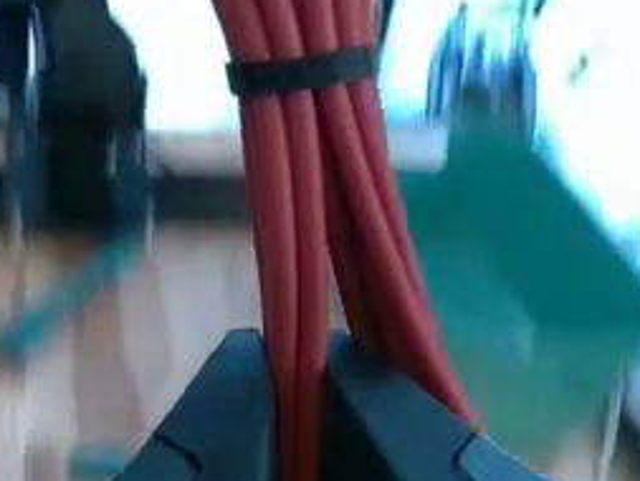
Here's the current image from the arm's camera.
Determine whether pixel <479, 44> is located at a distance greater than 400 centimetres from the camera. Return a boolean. False
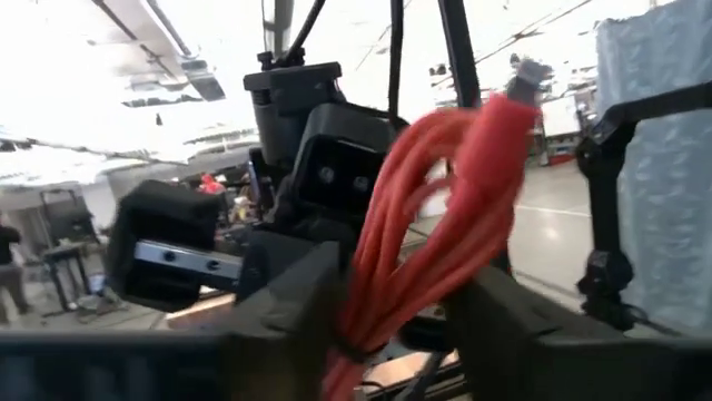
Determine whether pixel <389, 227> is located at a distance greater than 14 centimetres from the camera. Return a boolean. False
